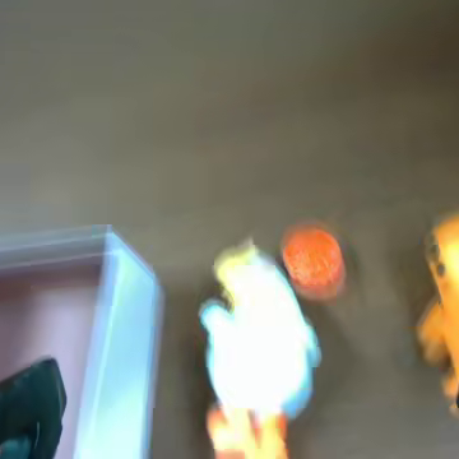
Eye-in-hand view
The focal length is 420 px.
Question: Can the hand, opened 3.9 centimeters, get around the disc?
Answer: no

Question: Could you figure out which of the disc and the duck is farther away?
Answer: the disc

